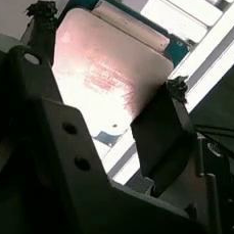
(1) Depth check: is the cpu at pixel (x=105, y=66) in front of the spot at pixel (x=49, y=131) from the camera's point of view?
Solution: Nope
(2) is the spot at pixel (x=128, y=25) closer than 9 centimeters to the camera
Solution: Nope
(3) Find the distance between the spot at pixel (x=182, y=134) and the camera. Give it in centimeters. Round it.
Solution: 13 centimeters.
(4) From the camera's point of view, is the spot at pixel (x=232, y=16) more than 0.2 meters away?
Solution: Yep
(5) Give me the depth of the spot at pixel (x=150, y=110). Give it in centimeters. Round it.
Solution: Depth: 15 centimeters.
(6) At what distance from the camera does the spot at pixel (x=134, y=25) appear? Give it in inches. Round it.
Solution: It's 6 inches away.
